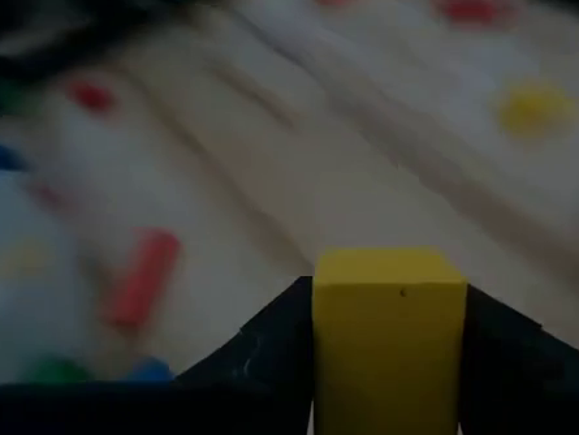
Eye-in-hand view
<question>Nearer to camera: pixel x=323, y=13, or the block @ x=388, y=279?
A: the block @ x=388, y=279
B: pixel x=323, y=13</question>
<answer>A</answer>
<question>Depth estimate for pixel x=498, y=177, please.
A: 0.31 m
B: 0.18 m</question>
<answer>A</answer>
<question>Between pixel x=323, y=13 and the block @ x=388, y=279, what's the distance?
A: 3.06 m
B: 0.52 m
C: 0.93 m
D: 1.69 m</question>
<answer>B</answer>
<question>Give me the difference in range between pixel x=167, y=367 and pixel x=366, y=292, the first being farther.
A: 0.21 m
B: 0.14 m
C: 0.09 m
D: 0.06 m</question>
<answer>A</answer>
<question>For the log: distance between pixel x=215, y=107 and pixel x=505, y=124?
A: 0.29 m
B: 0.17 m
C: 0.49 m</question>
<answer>A</answer>
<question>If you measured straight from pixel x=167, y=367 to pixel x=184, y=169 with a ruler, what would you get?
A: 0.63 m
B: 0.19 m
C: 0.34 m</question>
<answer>B</answer>
